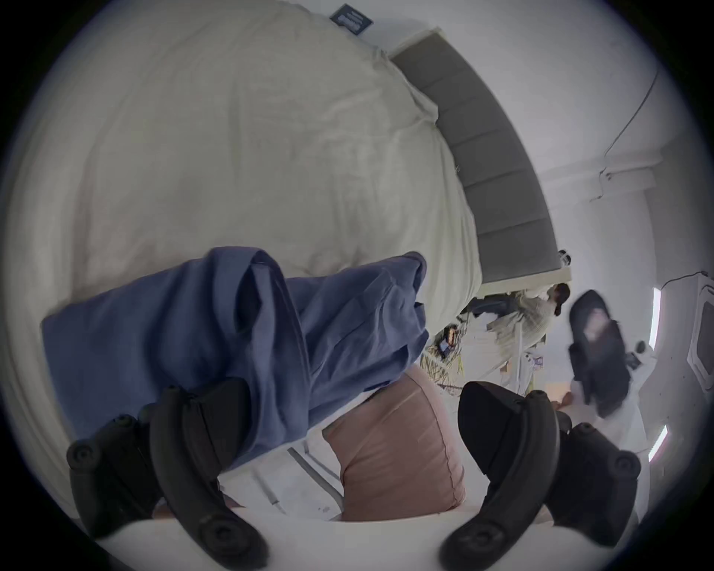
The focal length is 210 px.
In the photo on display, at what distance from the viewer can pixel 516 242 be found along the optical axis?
1.722 ft

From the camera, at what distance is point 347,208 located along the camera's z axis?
290mm

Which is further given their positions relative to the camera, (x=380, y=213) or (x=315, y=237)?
(x=380, y=213)

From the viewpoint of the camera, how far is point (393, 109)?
0.450 meters

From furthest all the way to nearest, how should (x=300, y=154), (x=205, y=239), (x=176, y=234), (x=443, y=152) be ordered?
(x=443, y=152)
(x=300, y=154)
(x=205, y=239)
(x=176, y=234)

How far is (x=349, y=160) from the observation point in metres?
0.301

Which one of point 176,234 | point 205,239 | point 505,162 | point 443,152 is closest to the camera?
point 176,234

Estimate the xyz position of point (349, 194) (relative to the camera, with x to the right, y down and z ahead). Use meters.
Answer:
(-0.012, -0.138, 0.296)

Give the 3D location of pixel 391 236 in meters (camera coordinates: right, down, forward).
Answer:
(0.061, -0.089, 0.364)

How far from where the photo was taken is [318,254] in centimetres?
24.8

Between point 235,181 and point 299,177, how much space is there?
0.084 metres

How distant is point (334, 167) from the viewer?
277 mm

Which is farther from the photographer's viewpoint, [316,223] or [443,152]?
[443,152]

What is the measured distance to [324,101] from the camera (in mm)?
268

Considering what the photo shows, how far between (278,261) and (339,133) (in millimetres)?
250

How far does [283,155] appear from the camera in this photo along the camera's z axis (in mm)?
213

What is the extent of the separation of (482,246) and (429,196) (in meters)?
0.272

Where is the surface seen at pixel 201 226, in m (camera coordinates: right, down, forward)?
(-0.136, -0.052, 0.147)

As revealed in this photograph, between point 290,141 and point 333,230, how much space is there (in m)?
0.134

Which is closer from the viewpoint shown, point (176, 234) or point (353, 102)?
point (176, 234)

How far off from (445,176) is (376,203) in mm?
374

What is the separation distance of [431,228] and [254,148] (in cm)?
39.3

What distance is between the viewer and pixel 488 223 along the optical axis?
571mm
